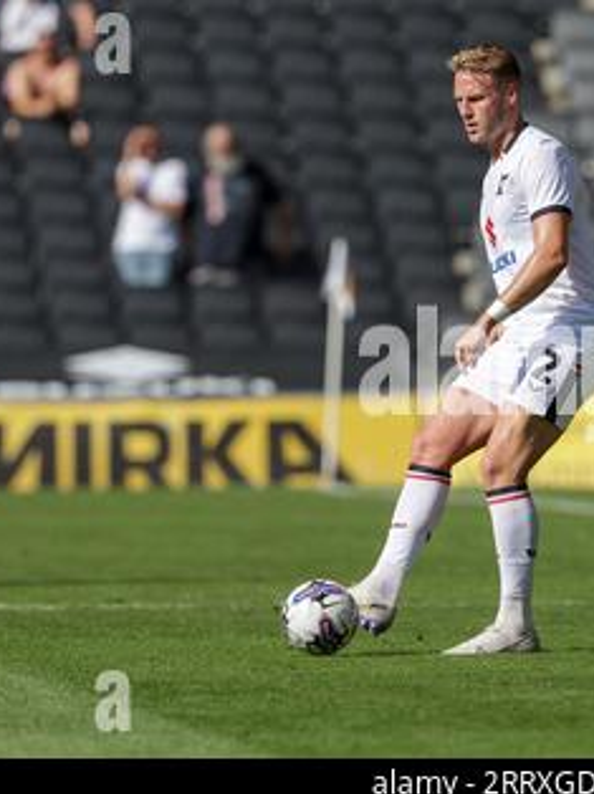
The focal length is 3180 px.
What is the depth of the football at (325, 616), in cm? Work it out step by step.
Endpoints: (320, 578), (320, 655)
Real size ≈ 28.6 cm
Size in the image = 655 − 578 = 77 px
Depth = focal length × real size ÷ size in the image = 3180 × 28.6 ÷ 77 = 1181.1 cm
